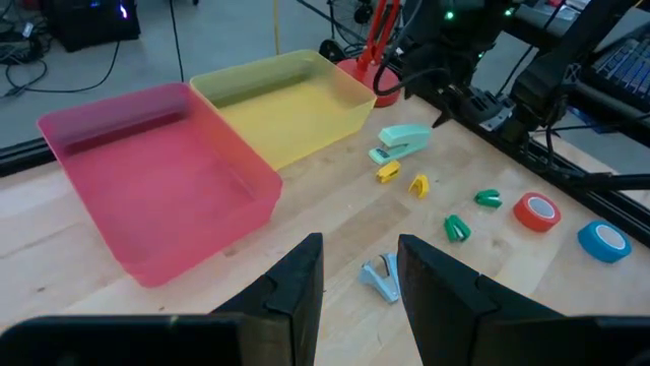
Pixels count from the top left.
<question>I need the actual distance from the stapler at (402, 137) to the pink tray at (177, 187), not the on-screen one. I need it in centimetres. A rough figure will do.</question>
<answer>I'd say 35cm.</answer>
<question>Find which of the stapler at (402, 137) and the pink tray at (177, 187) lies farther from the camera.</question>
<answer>The stapler sits farther back.</answer>
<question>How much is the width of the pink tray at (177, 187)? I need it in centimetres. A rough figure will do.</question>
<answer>Close to 20cm.</answer>
